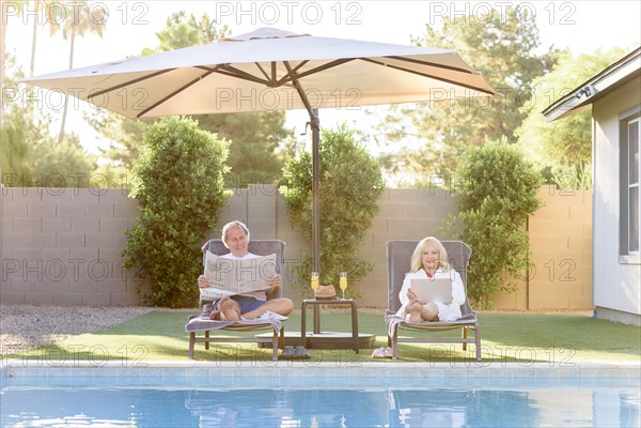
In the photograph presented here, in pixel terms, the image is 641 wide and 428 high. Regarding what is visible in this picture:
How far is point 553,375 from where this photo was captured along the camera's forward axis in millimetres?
6590

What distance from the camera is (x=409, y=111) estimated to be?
3083 cm

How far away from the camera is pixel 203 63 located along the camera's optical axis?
21.1 feet

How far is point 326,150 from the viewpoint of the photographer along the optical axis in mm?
13031

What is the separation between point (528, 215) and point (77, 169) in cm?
1879

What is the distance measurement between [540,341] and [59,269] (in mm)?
7311

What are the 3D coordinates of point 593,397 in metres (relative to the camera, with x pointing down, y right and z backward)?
(1.14, 1.70, -6.10)

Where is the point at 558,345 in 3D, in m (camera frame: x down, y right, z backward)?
(1.15, 2.08, -8.55)

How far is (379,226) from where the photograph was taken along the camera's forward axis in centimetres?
1336

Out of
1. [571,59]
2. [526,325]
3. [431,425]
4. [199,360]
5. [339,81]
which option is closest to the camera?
[431,425]

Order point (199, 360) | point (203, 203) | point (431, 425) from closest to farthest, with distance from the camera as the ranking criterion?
point (431, 425), point (199, 360), point (203, 203)

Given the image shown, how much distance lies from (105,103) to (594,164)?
21.6ft

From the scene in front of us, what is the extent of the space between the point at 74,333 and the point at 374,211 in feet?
16.1

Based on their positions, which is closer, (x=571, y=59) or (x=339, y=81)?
(x=339, y=81)

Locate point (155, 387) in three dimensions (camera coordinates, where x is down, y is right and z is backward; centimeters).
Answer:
(114, -108, -640)

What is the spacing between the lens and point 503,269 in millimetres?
13047

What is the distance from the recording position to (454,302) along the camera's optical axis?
24.9ft

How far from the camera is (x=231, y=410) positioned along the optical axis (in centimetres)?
563

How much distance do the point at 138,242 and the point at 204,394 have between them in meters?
7.01

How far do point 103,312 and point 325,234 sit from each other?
119 inches

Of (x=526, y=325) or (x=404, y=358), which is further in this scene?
(x=526, y=325)

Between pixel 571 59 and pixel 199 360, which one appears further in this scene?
pixel 571 59

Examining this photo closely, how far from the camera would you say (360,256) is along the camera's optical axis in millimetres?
13258
